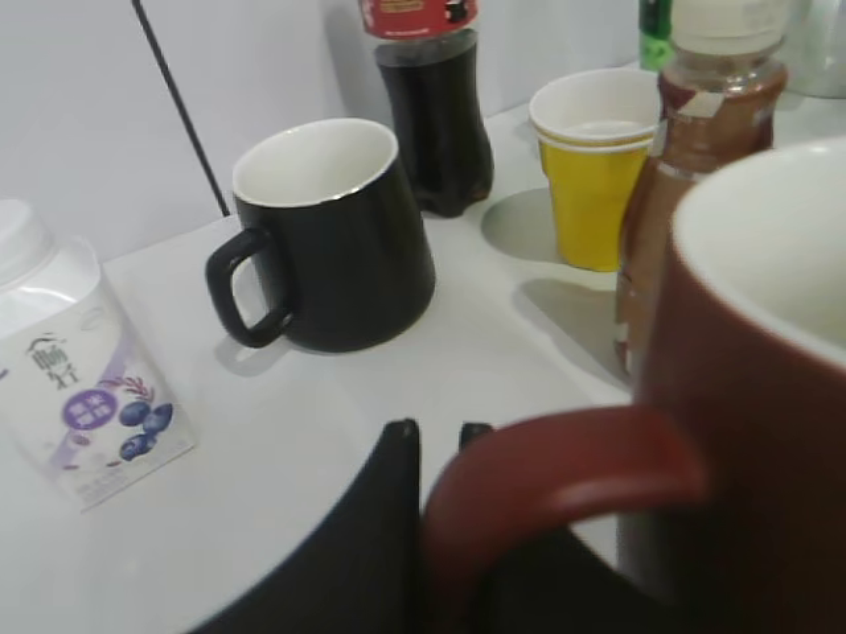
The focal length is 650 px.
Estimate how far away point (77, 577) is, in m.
0.253
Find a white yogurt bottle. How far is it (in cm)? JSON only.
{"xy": [89, 410], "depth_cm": 25.4}
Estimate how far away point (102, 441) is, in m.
0.263
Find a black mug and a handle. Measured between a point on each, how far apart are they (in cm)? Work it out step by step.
Black mug: at (333, 234), depth ≈ 28.3 cm
Handle: at (251, 241), depth ≈ 28.3 cm
Offset across the image ≈ 3.6 cm
Depth offset = 28.3 - 28.3 = 0.0 cm
Total distance = √(offset across the image² + depth offset²) = √(3.6² + 0.0²) = 3.6 cm
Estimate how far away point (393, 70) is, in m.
0.355
